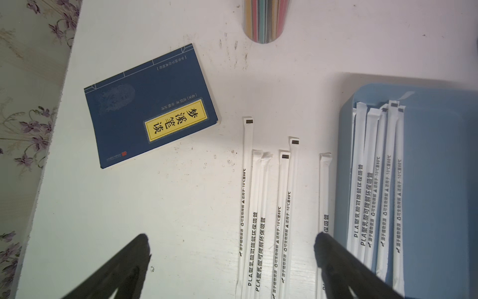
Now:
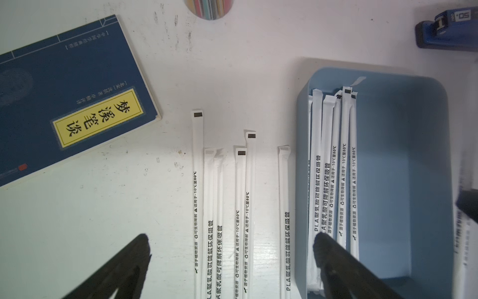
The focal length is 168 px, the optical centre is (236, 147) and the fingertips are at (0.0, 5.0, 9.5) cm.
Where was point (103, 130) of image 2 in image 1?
[178, 130]
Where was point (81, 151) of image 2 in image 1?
[161, 145]
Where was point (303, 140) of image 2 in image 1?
[345, 149]
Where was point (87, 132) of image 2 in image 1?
[166, 131]
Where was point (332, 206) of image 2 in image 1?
[374, 215]
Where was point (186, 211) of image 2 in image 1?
[234, 202]
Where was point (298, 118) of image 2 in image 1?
[341, 128]
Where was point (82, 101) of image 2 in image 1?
[165, 108]
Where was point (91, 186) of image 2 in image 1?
[165, 173]
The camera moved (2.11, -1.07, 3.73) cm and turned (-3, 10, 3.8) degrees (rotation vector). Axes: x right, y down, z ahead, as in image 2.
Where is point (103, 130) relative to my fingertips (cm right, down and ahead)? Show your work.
Match in image 1: (178, 130)
Lens distortion: small
Without the rotation = (178, 130) rotated by (3, -10, -3.8) degrees = (141, 125)
Disparity in x = 141 - 103 = 38 px
Pixels from centre = 141 - 236 = -95 px
Depth = (focal length * move right - pixels from centre * move ahead) / disparity = (168 * 2.11 - (-95) * 3.73) / 38 = (354.48 - (-354.35)) / 38 = 708.83 / 38 = 18.7 cm
Right of the camera = (x - centre x) * depth / focal length = (103 - 236) * 18.7 / 168 = -14.8 cm
Down from the camera = (y - centre y) * depth / focal length = (130 - 147) * 18.7 / 168 = -1.9 cm
From the fingertips = (right, down, depth) - fingertips = (-14.8, -1.9, 18.7) - (0.0, 5.0, 9.5) = (-14.8, -6.9, 9.2) cm
Between the fingers? no
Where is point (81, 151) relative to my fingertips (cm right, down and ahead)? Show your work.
Match in image 1: (161, 145)
Lens distortion: small
Without the rotation = (161, 145) rotated by (3, -10, -3.8) degrees = (122, 142)
Disparity in x = 122 - 81 = 41 px
Pixels from centre = 122 - 236 = -114 px
Depth = (focal length * move right - pixels from centre * move ahead) / disparity = (168 * 2.11 - (-114) * 3.73) / 41 = (354.48 - (-425.22)) / 41 = 779.7 / 41 = 19.0 cm
Right of the camera ≈ -17.7 cm
Down from the camera ≈ 0.4 cm
From the fingertips = (right, down, depth) - fingertips = (-17.7, 0.4, 19.0) - (0.0, 5.0, 9.5) = (-17.7, -4.6, 9.5) cm
Between the fingers? no
